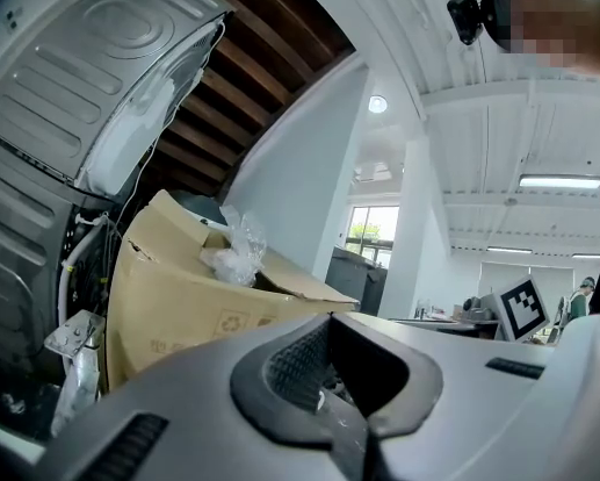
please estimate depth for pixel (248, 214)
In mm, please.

446 mm

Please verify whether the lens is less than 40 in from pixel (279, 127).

no

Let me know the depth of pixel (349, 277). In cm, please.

109.2 cm

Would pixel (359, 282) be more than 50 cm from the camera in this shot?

yes

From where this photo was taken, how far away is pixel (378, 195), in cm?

340.5 cm

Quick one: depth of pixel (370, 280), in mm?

1438 mm

